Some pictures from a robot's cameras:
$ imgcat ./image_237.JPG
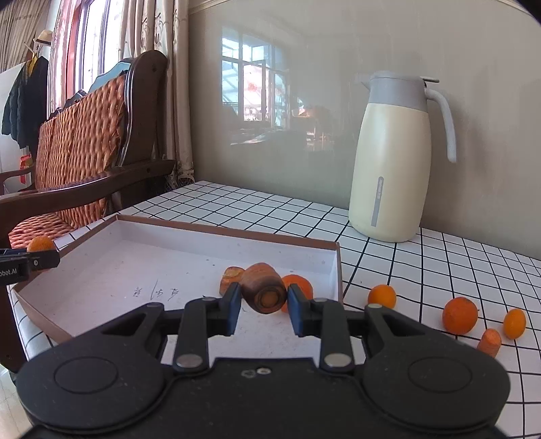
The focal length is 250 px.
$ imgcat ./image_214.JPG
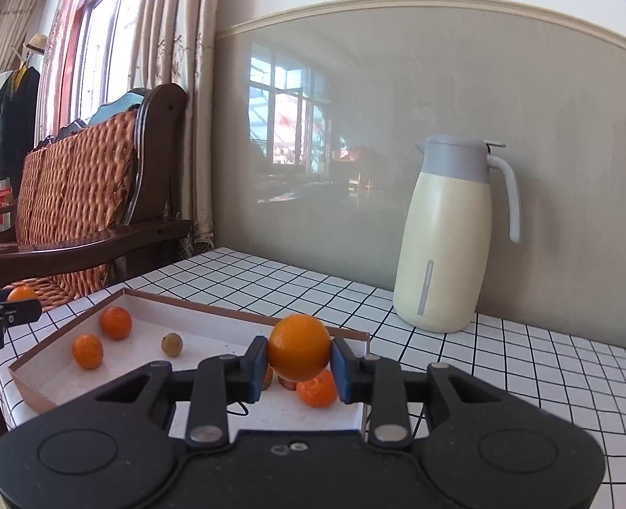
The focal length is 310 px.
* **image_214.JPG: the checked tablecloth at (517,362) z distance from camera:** 34.4 centimetres
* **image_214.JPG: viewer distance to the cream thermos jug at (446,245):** 38.8 centimetres
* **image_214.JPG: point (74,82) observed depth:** 135.0 centimetres
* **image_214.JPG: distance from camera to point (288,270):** 62.1 centimetres
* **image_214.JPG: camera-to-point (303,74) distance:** 58.0 centimetres
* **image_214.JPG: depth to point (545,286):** 44.1 centimetres
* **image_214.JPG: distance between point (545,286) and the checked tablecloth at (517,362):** 18.7 centimetres
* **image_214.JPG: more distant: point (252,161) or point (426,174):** point (252,161)
